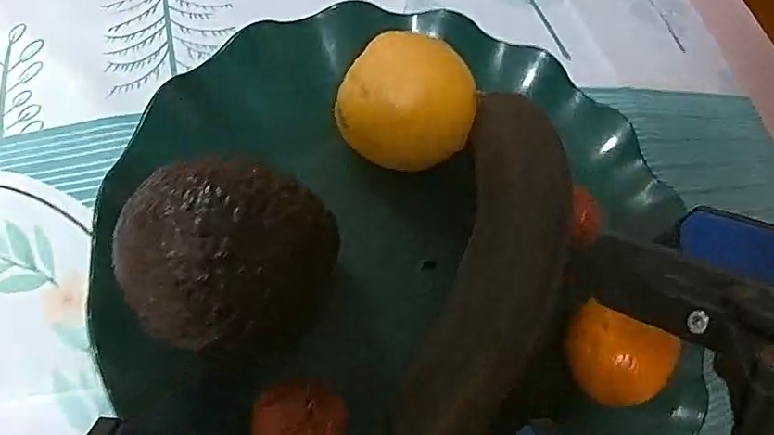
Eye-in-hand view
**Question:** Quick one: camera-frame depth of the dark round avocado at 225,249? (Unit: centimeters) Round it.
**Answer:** approx. 15 cm

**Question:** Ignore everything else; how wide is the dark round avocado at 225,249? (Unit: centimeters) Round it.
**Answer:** approx. 7 cm

